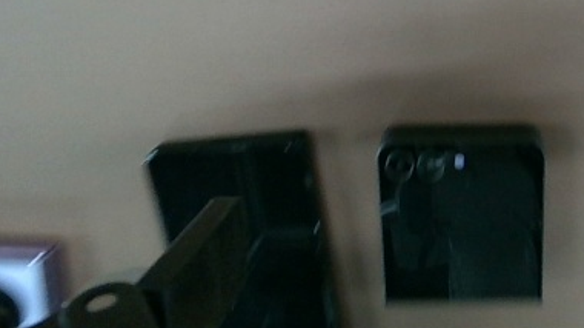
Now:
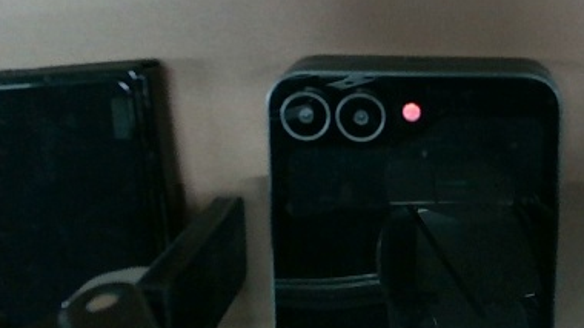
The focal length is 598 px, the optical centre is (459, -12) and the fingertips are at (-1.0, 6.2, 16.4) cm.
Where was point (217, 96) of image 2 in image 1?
[343, 153]
